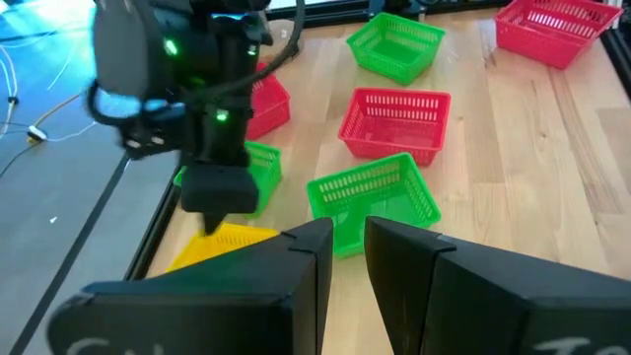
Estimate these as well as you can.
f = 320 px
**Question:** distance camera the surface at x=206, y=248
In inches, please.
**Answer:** I'd say 16.7 in.

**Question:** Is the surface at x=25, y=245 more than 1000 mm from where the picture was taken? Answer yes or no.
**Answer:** yes

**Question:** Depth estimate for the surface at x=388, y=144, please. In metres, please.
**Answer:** Somewhere near 0.474 m.

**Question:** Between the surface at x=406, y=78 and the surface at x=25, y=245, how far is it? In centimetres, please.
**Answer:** Just about 215.8 cm.

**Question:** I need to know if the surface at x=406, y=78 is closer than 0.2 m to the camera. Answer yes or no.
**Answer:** no

